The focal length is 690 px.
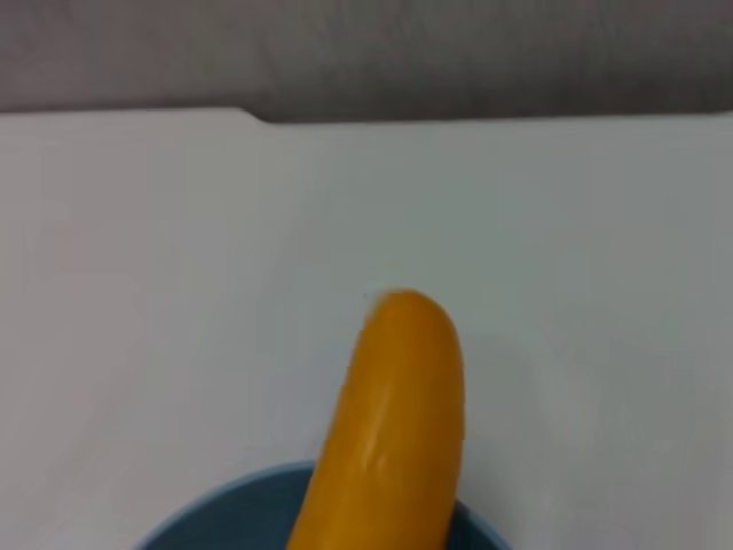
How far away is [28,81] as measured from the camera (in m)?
0.63

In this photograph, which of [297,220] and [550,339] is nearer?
[550,339]

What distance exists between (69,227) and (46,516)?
24.2 cm

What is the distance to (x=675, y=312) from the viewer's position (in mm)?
326

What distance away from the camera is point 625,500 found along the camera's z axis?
269mm

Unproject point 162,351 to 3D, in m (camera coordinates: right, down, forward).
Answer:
(-0.120, 0.042, 0.392)

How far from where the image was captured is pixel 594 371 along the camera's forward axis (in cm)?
31.4

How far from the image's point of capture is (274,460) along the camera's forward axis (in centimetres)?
32.1

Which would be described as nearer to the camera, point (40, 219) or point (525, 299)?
point (525, 299)

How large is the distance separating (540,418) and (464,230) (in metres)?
0.13

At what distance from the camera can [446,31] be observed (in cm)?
45.9

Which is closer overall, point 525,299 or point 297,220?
point 525,299

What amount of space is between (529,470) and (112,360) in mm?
242

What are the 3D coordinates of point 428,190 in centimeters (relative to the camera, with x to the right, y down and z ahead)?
(3.4, -5.4, 43.6)

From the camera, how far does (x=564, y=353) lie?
12.78 inches

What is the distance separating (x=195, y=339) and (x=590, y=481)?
0.22m

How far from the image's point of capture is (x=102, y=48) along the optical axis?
0.57 m

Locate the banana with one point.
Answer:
(395,424)
